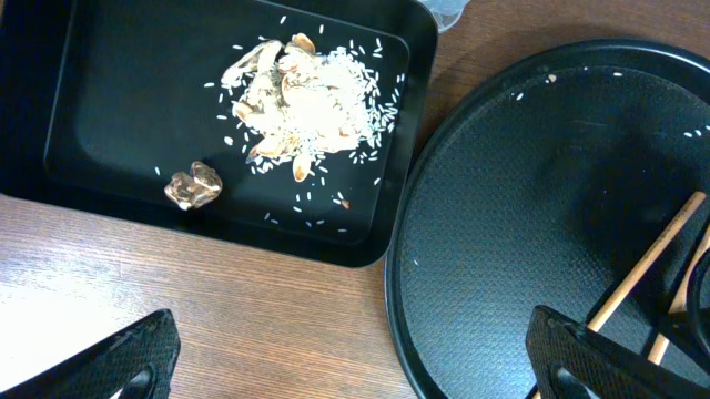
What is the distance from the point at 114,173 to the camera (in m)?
0.266

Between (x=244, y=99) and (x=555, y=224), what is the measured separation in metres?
0.268

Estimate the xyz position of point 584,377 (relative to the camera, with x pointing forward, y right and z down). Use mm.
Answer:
(73, 47, 36)

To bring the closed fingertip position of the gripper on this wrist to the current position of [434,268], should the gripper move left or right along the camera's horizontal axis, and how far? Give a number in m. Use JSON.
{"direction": "right", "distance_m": 0.065}

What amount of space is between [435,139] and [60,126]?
276 millimetres

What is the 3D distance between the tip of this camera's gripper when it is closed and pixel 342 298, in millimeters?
201

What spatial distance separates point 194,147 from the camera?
27.0 cm

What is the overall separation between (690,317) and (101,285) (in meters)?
0.459

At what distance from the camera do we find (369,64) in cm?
27.6

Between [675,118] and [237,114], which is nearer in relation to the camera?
[237,114]

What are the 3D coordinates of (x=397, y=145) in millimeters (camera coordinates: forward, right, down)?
(272, 32, -42)

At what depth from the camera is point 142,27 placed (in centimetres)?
26.2

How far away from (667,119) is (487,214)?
0.566ft

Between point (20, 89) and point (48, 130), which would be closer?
point (20, 89)

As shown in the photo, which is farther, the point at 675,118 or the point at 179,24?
the point at 675,118

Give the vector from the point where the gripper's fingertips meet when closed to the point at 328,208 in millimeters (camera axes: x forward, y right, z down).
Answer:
(186, -20, -27)

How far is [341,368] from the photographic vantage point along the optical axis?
0.966 ft

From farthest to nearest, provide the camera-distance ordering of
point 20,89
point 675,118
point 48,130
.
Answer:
point 675,118, point 48,130, point 20,89

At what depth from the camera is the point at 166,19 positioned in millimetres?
263

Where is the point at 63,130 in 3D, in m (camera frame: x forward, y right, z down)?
(0.261, -0.214, -0.052)

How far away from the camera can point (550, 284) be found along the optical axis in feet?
0.988

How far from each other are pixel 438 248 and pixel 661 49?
0.231 meters

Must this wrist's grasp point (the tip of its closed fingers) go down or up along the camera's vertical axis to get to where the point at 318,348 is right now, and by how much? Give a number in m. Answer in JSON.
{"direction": "down", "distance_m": 0.086}

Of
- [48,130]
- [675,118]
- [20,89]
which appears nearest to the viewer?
[20,89]

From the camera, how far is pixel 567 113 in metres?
0.290

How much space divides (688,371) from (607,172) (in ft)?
0.643

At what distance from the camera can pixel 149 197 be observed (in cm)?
26.9
